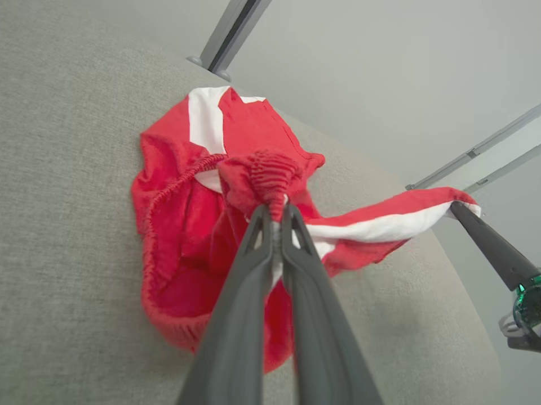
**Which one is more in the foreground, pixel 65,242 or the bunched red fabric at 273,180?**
The bunched red fabric at 273,180.

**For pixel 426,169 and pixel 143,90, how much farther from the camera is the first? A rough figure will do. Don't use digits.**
Thirty-four inches.

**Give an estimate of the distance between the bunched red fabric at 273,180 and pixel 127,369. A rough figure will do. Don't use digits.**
Five inches.

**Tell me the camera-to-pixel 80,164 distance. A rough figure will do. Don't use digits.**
Seven inches.

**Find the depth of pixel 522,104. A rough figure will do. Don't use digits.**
Thirty-five inches.

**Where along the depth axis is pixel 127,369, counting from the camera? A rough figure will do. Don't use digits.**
Six inches.

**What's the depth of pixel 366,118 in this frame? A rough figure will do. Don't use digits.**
Thirty-four inches.

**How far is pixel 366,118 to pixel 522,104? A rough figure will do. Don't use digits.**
Twenty-three inches.

